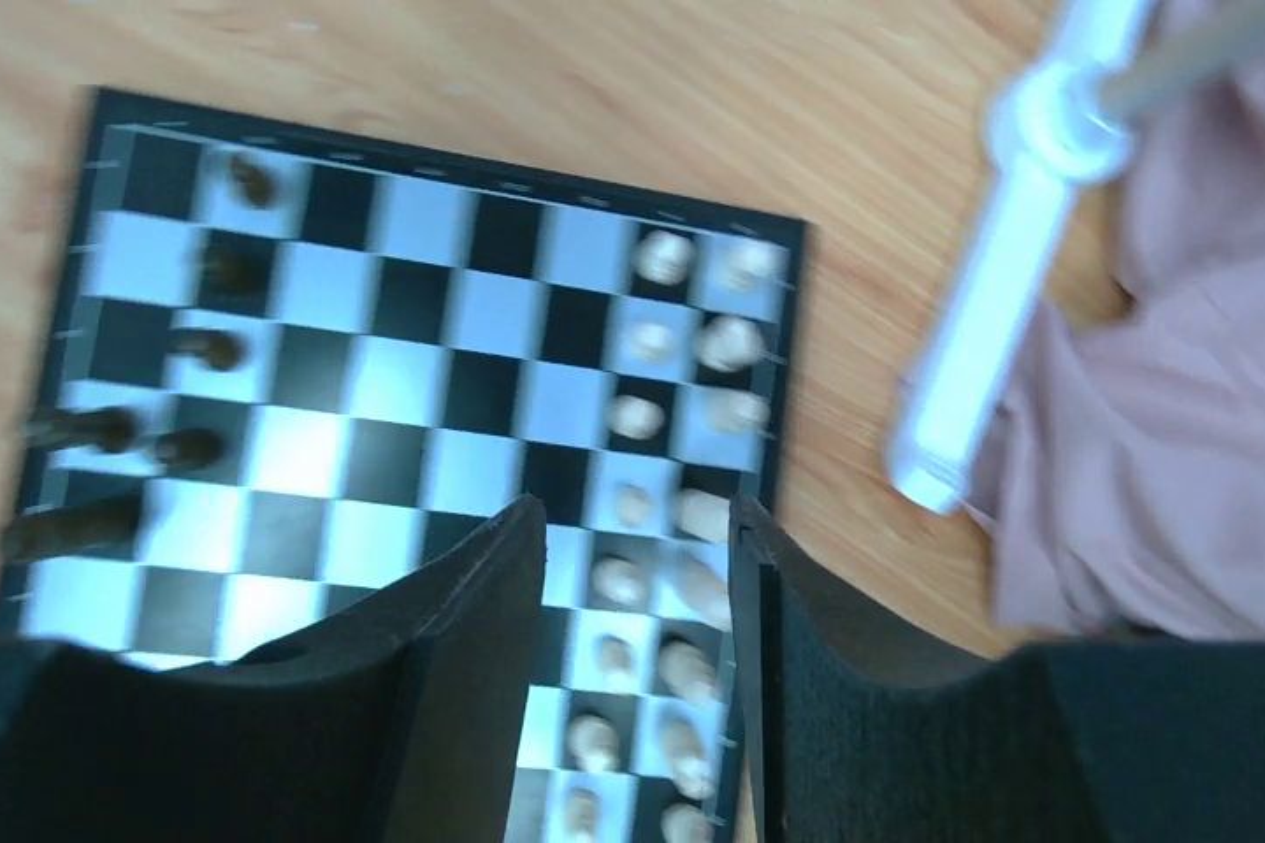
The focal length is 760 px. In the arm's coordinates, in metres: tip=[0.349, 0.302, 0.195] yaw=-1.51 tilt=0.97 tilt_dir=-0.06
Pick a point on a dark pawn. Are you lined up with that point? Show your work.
Dark pawn: pixel (60, 429)
Spot straight below the gripper: (584, 503)
Error right in the image ≈ -0.166 m
Error up in the image ≈ 0.024 m
Image right, in the arm's axes = (cos(yaw), sin(yaw)) = (cos(-1.51), sin(-1.51)) = (0.061, -0.998)
Image up, in the arm's axes = (-sin(yaw), cos(yaw)) = (0.998, 0.061)
Move = error right * image right + error up * image up = -0.166 * (0.061, -0.998) + 0.024 * (0.998, 0.061) = (0.014, 0.167) m
Target = tip + move = (0.349, 0.302) + (0.014, 0.167) = (0.363, 0.469) m
Length of the move = sqrt(0.014^2 + 0.167^2) = 0.168 m
Lined up (within 0.02 m)? 0.168 >= 0.02, so no
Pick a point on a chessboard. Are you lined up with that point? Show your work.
Chessboard: pixel (385, 334)
Spot straight below the gripper: (584, 503)
Error right in the image ≈ -0.077 m
Error up in the image ≈ 0.065 m
Image right, in the arm's axes = (cos(yaw), sin(yaw)) = (cos(-1.51), sin(-1.51)) = (0.061, -0.998)
Image up, in the arm's axes = (-sin(yaw), cos(yaw)) = (0.998, 0.061)
Move = error right * image right + error up * image up = -0.077 * (0.061, -0.998) + 0.065 * (0.998, 0.061) = (0.060, 0.081) m
Target = tip + move = (0.349, 0.302) + (0.060, 0.081) = (0.409, 0.383) m
Length of the move = sqrt(0.060^2 + 0.081^2) = 0.101 m
Lined up (within 0.02 m)? 0.101 >= 0.02, so no
